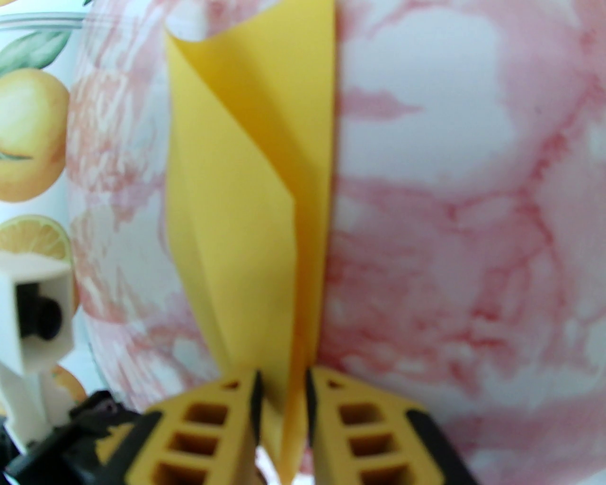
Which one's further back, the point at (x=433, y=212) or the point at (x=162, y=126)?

the point at (x=162, y=126)

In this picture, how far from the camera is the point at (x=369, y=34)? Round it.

7 centimeters

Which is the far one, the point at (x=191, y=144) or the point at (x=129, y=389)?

the point at (x=129, y=389)

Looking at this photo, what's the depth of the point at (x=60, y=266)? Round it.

10 centimeters

